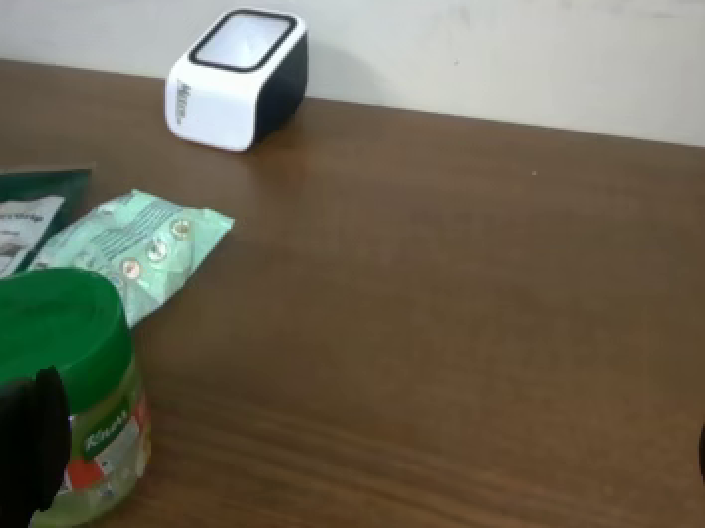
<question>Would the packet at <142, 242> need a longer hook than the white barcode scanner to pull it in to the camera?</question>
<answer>no</answer>
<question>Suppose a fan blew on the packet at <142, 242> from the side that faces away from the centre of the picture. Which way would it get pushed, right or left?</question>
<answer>right</answer>
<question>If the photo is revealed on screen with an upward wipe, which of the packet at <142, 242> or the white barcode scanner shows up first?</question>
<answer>the packet</answer>
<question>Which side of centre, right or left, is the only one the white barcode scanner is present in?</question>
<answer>left</answer>
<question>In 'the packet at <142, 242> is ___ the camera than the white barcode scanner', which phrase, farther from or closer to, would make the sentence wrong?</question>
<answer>farther from</answer>
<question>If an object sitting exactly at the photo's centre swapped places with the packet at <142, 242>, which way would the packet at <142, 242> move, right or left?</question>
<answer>right</answer>
